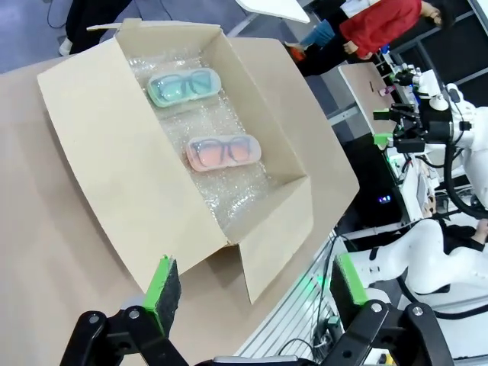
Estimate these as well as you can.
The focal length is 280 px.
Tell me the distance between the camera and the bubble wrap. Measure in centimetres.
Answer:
51.5
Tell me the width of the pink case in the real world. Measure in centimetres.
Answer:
6.0
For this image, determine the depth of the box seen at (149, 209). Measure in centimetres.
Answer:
33.1
